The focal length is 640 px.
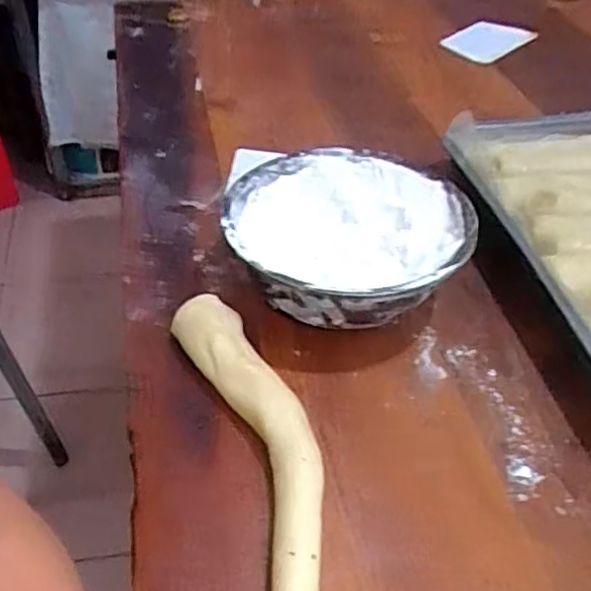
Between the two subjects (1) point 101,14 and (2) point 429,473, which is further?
(1) point 101,14

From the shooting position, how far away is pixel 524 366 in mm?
570

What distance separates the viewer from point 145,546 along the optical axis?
0.426 metres

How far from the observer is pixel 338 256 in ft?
1.983

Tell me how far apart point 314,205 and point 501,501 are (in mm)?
325

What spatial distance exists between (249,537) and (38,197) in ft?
6.216

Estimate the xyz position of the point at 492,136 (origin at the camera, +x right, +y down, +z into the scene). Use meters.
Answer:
(0.222, -0.177, 0.790)

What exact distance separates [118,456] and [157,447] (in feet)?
2.516

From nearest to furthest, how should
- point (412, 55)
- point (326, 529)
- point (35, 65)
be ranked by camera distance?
point (326, 529) < point (412, 55) < point (35, 65)

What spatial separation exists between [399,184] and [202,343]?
0.257m

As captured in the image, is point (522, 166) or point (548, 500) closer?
point (548, 500)

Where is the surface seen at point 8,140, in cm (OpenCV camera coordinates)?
(-95.1, -50.6, 208.8)

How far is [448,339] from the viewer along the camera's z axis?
1.986 ft

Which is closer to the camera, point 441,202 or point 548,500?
point 548,500

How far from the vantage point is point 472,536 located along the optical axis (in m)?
0.452

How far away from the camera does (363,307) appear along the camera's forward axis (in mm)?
547

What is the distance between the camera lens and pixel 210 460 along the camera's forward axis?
0.484m

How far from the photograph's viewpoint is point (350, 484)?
0.480 m

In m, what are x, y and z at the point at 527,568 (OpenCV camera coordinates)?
(0.158, 0.188, 0.437)

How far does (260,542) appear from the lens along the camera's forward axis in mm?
431

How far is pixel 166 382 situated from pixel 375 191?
0.914 feet

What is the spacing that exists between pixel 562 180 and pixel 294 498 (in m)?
0.475

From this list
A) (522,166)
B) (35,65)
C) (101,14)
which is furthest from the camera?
(35,65)
